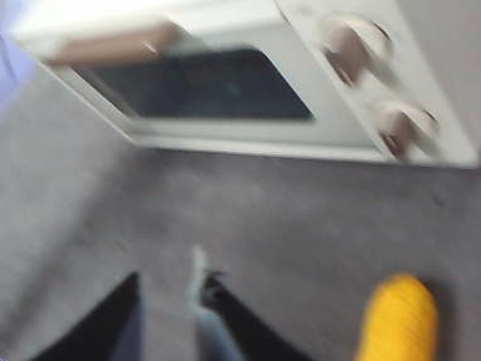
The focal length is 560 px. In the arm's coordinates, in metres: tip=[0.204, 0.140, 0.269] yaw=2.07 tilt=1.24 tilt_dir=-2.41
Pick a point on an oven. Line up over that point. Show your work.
Oven: at (287, 29)
Where the gripper would land: below the image
Offset right in the image ≈ 0.026 m
Offset up in the image ≈ 0.206 m
Image right, in the arm's axes = (cos(yaw), sin(yaw)) = (cos(2.07), sin(2.07)) = (-0.479, 0.878)
Image up, in the arm's axes = (-sin(yaw), cos(yaw)) = (-0.878, -0.479)
Move = offset right · image right + offset up · image up = 0.026 · (-0.479, 0.878) + 0.206 · (-0.878, -0.479) = (-0.193, -0.076) m
Goal = tip + move = (0.204, 0.140) + (-0.193, -0.076) = (0.011, 0.064) m
Distance to move = √((-0.193)² + (-0.076)²) = 0.207 m
Lined up before moving (within 0.02 m)? 0.207 ≥ 0.02, so no
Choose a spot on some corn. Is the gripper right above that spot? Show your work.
Corn: at (397, 334)
Where the gripper would land: below the image
Offset right in the image ≈ 0.008 m
Offset up in the image ≈ 0.091 m
Image right, in the arm's axes = (cos(yaw), sin(yaw)) = (cos(2.07), sin(2.07)) = (-0.479, 0.878)
Image up, in the arm's axes = (-sin(yaw), cos(yaw)) = (-0.878, -0.479)
Move = offset right · image right + offset up · image up = 0.008 · (-0.479, 0.878) + 0.091 · (-0.878, -0.479) = (-0.084, -0.037) m
Goal = tip + move = (0.204, 0.140) + (-0.084, -0.037) = (0.120, 0.103) m
Distance to move = √((-0.084)² + (-0.037)²) = 0.092 m
Lined up (within 0.02 m)? 0.092 ≥ 0.02, so no
